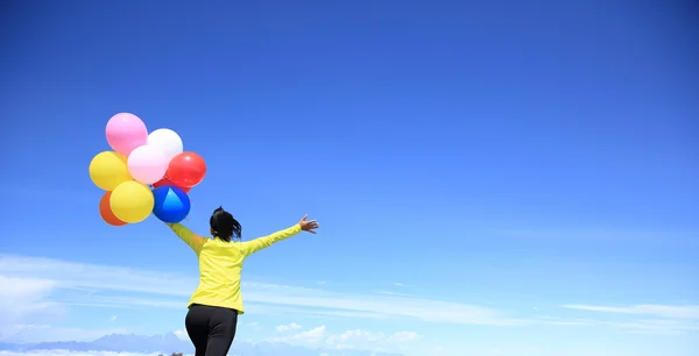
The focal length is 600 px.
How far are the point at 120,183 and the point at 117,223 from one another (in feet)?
1.61

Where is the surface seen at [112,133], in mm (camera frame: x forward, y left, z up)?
(7246, 2847, 539)

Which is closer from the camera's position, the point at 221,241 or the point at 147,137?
the point at 221,241

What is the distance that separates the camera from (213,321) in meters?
5.71

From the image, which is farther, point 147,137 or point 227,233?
point 147,137

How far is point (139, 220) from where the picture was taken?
6801 millimetres

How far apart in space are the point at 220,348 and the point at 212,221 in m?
1.28

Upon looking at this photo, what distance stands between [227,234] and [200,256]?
0.35 meters

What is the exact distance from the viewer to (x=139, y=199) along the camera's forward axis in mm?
6660

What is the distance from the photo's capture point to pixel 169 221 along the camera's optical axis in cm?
666

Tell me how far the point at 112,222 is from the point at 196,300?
6.46 ft

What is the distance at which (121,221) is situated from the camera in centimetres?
703

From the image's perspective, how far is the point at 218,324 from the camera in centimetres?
572

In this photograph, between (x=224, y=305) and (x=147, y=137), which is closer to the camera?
(x=224, y=305)

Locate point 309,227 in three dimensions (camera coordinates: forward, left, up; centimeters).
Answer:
(682, 45, -56)

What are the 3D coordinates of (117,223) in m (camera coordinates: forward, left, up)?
(7.11, 2.74, -0.54)

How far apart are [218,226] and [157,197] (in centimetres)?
115

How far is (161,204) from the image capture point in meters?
6.75

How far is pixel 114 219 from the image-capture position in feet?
23.1

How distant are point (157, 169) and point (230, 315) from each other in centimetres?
205

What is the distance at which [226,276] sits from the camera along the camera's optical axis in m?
5.98
